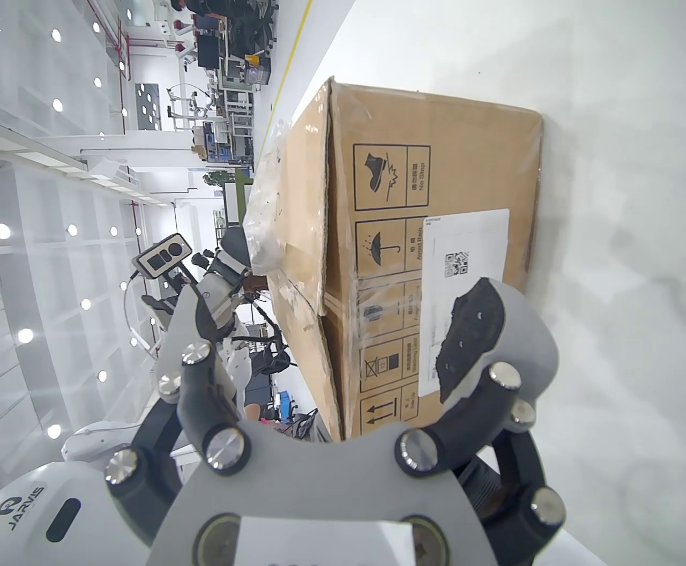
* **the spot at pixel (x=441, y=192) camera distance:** 14.8cm
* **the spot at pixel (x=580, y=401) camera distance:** 16.7cm
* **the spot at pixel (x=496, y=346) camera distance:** 6.9cm
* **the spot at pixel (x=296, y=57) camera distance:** 267.5cm
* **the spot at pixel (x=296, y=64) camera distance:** 270.1cm
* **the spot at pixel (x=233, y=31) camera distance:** 333.4cm
